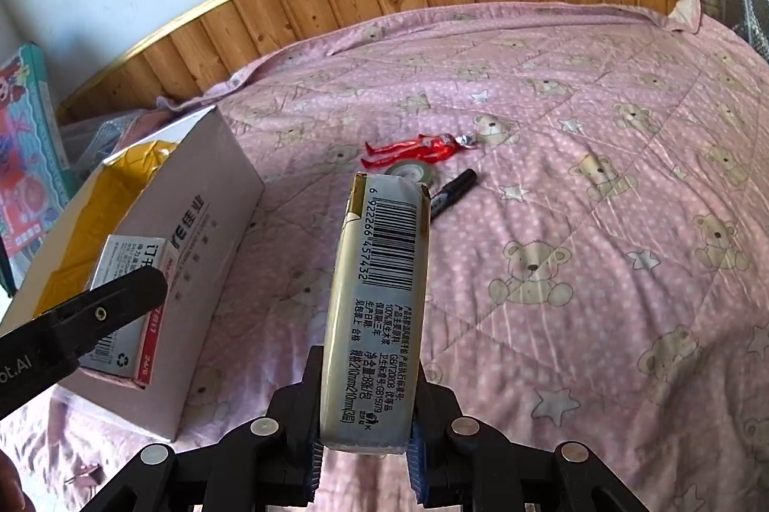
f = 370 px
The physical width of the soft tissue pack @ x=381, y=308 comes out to 2.3 centimetres.
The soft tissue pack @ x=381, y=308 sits 8.6 centimetres from the camera.
